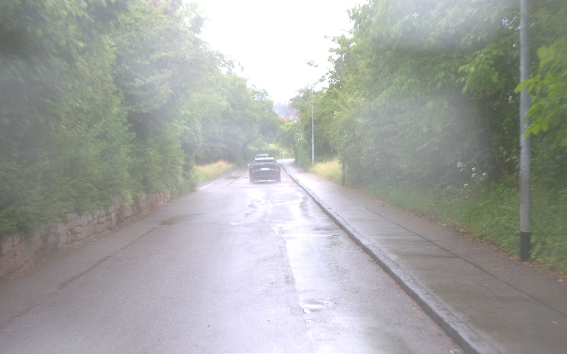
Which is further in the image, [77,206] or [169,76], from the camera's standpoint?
[169,76]

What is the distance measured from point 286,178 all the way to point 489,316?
1847 inches

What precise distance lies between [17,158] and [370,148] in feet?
66.0

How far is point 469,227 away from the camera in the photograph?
17629 millimetres

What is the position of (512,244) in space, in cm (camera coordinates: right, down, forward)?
(319, 97, 1399)

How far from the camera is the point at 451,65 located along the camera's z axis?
17.2 m

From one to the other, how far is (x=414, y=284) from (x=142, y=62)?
42.9 feet

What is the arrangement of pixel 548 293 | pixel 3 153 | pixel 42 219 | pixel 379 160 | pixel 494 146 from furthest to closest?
1. pixel 379 160
2. pixel 494 146
3. pixel 42 219
4. pixel 3 153
5. pixel 548 293

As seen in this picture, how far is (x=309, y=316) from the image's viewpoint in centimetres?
1015

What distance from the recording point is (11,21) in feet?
35.8

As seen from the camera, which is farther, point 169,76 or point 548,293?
point 169,76

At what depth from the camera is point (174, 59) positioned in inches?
898

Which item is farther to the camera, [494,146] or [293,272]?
[494,146]

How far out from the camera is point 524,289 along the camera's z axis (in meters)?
10.5

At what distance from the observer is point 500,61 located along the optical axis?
15.8m

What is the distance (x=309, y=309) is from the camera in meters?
10.6

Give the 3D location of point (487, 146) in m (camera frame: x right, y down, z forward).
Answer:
(3.89, -0.50, 19.11)

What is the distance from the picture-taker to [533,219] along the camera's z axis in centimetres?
1233

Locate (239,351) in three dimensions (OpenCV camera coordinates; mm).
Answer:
(-346, 1473, 8410)

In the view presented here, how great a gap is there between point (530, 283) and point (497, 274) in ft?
3.18

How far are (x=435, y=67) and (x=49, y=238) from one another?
7.11 metres

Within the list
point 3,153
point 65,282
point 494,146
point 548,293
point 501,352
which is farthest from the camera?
point 494,146

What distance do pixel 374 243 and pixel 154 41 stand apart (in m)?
8.92
